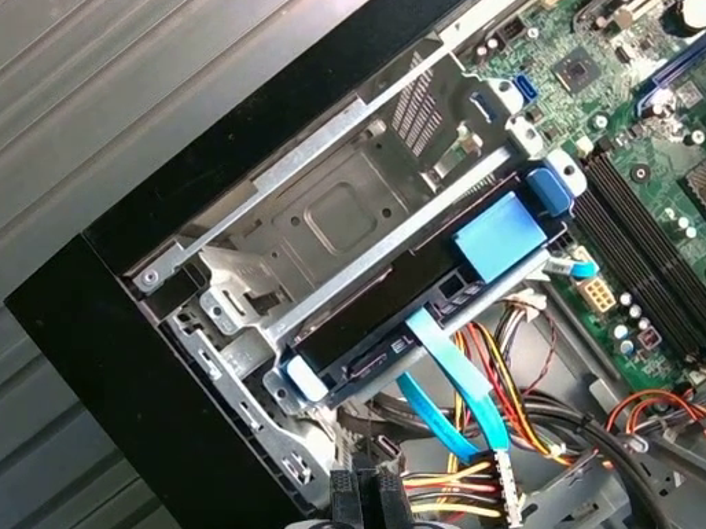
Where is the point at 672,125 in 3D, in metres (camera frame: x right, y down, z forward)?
(0.193, -0.084, 0.336)

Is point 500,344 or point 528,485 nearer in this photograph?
point 500,344

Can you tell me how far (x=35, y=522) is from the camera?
34.9cm

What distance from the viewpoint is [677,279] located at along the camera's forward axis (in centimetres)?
32.8

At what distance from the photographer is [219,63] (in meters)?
0.354

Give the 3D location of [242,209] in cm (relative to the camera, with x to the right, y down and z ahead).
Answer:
(-3.7, -1.8, 18.0)

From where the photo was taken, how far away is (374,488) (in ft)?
0.475

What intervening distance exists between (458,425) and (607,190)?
0.558ft

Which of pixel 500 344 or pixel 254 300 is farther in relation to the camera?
pixel 500 344

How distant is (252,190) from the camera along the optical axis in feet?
0.599

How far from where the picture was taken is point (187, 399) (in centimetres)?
17.3

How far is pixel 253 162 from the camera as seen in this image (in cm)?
17.3

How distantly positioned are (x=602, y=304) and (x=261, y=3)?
284mm

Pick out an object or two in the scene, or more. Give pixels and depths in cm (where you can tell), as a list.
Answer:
- blue data cable (462, 392)
- disk (377, 290): 19.4 cm

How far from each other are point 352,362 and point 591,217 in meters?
0.206

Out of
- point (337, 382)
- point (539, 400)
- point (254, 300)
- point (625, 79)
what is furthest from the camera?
point (625, 79)

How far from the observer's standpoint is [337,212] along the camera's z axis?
34.8cm

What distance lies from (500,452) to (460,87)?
0.426 feet
